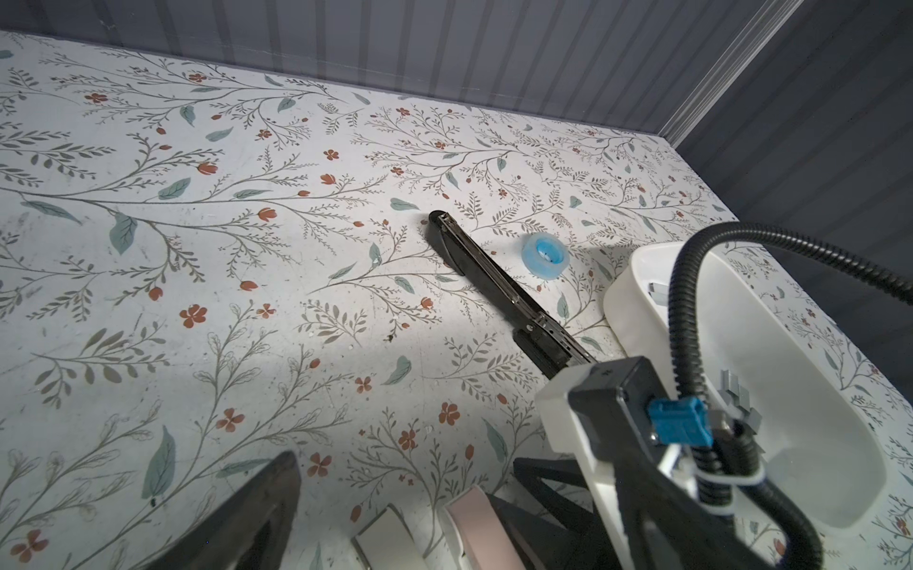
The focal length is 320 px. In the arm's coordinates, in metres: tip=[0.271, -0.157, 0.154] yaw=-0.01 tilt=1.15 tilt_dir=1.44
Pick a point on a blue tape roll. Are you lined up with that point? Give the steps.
Blue tape roll: at (547, 258)
Going straight down, the gripper lands at: (396, 511)
Gap right in the picture ≈ 0.152 m
Gap up in the picture ≈ 0.237 m
Picture right, in the arm's axes = (cos(yaw), sin(yaw)) = (cos(-0.01), sin(-0.01)) = (1.000, -0.010)
Picture up, in the arm's axes = (-sin(yaw), cos(yaw)) = (0.010, 1.000)
Move = gap right × picture right + gap up × picture up = 0.152 × (1.000, -0.010) + 0.237 × (0.010, 1.000) = (0.154, 0.235) m
Target = tip + move = (0.271, -0.157) + (0.154, 0.235) = (0.425, 0.078) m
Length of the move = √(0.154² + 0.235²) = 0.281 m
Lined up (within 0.02 m)? 0.281 ≥ 0.02, so no
